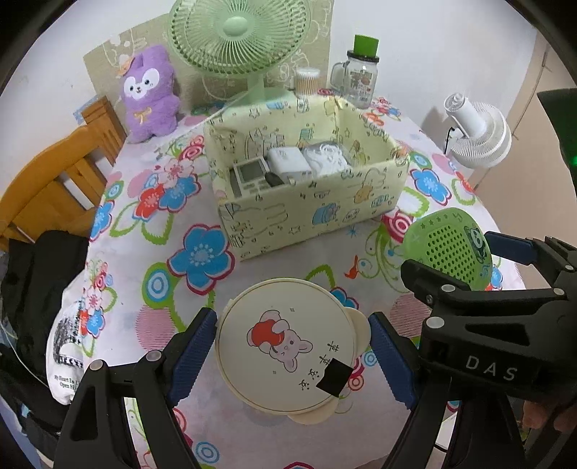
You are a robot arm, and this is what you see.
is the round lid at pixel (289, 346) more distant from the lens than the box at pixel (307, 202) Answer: No.
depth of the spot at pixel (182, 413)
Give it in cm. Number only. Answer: 17
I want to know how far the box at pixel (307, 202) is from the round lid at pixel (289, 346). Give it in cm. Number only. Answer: 13
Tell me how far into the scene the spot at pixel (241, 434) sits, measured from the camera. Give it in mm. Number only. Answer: 162
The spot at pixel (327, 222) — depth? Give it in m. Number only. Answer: 0.24
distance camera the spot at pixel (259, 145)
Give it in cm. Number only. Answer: 28
